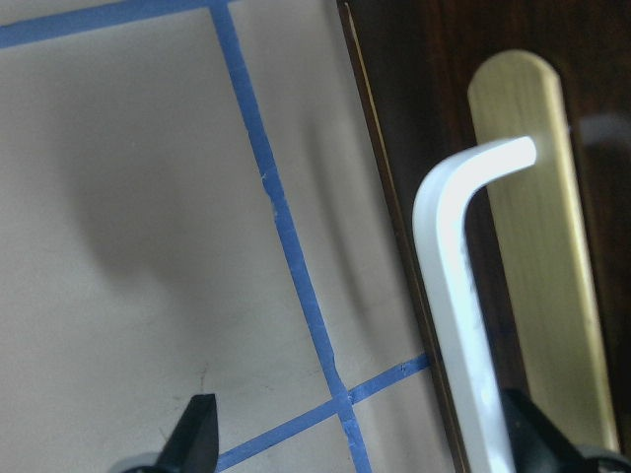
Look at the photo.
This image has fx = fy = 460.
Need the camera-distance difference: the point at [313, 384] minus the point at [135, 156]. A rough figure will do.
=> It's 2 inches farther away.
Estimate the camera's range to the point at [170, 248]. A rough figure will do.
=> 9 inches, roughly.
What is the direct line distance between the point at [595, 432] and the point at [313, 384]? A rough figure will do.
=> About 6 inches, straight-line.
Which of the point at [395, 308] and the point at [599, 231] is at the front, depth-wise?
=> Should be the point at [599, 231].
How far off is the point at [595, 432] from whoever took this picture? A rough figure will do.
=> 6 inches or so.
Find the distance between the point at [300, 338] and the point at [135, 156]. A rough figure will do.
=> Roughly 5 inches in a straight line.
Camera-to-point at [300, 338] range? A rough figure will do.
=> I'd say 11 inches.
